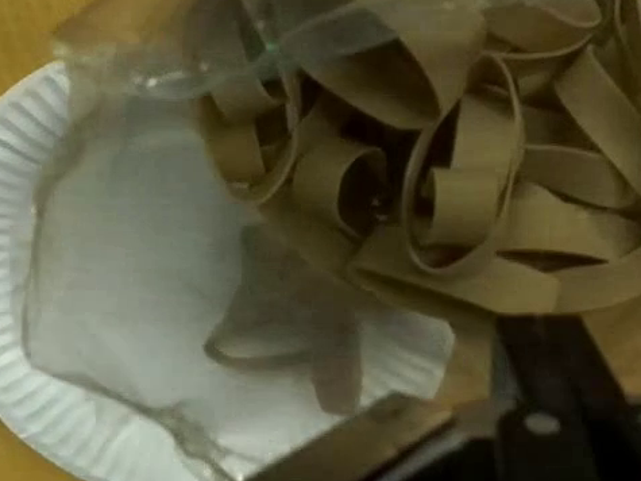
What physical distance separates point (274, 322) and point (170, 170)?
81 millimetres

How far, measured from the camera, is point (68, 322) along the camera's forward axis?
456 mm

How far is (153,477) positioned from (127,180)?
0.146m

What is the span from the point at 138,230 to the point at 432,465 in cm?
33.2

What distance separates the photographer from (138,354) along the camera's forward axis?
1.513 ft

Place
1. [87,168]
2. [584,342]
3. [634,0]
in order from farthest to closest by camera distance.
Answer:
[87,168]
[634,0]
[584,342]

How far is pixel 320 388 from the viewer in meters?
0.452

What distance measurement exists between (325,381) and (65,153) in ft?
0.495

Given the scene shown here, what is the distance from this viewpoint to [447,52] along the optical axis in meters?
0.221

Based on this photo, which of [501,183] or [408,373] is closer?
[501,183]

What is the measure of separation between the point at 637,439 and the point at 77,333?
368mm

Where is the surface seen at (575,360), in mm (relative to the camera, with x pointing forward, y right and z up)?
(147, 39, -18)

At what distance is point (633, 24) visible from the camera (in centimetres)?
22.1

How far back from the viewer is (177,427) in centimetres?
47.0

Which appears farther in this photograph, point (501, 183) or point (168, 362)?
point (168, 362)

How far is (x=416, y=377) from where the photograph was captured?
0.439 metres

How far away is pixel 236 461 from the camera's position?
469 millimetres

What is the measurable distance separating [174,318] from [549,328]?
0.311 metres

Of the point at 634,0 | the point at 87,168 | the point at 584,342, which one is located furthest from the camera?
the point at 87,168

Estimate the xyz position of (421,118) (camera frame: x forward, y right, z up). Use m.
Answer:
(0.228, 0.023, 0.028)

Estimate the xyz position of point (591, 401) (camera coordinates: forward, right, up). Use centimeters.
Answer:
(13.5, 3.8, -2.3)

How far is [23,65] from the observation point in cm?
41.2

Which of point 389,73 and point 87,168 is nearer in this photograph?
point 389,73
